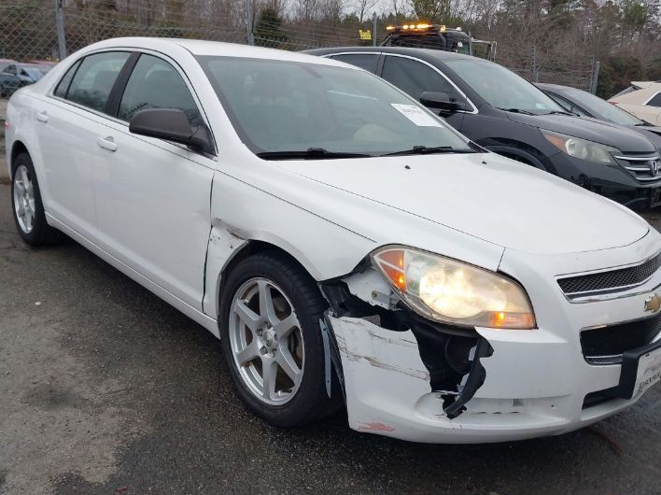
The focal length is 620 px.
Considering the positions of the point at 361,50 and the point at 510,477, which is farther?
the point at 361,50

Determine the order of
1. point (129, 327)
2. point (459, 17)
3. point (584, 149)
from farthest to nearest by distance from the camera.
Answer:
point (459, 17), point (584, 149), point (129, 327)

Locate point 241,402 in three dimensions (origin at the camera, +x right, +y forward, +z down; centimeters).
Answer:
(-41, 286, 71)

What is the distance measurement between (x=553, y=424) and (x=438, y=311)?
1.85 ft

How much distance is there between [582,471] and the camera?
8.26 feet

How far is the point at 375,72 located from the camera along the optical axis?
6556 mm

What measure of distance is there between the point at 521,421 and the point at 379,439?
706 mm

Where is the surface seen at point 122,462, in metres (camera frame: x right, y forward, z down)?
(-0.80, 2.40, 0.82)

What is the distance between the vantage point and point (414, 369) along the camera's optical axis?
2130 millimetres

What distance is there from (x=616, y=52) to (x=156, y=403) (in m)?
34.8

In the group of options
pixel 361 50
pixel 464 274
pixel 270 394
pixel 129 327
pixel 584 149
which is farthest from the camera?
pixel 361 50

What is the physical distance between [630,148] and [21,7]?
730cm

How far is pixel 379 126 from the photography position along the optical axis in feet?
11.1

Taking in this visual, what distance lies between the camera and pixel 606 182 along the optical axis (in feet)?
18.1

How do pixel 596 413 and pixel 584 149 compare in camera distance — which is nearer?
pixel 596 413

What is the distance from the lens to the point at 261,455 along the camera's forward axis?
8.17ft

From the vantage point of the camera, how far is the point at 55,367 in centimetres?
308

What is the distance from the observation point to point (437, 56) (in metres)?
6.31

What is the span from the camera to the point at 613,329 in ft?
7.35

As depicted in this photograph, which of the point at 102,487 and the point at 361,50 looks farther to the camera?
the point at 361,50

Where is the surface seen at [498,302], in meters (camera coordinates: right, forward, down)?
(0.56, 2.10, 0.18)

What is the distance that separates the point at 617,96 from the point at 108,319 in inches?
412

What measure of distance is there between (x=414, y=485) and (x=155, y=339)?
1712 millimetres
